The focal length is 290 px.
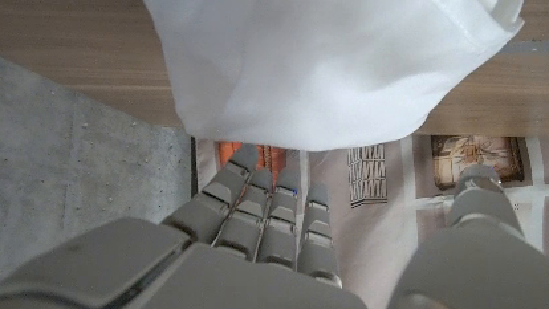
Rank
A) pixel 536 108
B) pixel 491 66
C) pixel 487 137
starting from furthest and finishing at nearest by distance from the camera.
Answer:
pixel 487 137 → pixel 536 108 → pixel 491 66

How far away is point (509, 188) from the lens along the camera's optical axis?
16.20 inches

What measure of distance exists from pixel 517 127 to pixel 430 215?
6.63 inches

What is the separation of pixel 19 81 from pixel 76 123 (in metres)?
0.071

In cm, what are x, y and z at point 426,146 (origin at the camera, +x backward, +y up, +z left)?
(-46.2, 1.2, -25.2)

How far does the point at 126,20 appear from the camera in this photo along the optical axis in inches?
9.72

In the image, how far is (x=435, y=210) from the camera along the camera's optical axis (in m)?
0.444

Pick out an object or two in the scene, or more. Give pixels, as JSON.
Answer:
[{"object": "cloth", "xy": [324, 32]}]

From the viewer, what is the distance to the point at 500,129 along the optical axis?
393 millimetres

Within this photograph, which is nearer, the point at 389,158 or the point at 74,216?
the point at 74,216

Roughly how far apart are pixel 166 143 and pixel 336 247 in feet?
1.176

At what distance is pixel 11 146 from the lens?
347mm

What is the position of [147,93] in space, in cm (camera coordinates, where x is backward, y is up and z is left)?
(-39.6, 6.5, 14.9)

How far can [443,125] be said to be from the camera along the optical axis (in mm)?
400

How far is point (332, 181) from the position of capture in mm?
504

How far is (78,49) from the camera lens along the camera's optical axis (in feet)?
0.999

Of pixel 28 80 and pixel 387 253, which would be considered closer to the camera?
pixel 28 80

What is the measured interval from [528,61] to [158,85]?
364 millimetres
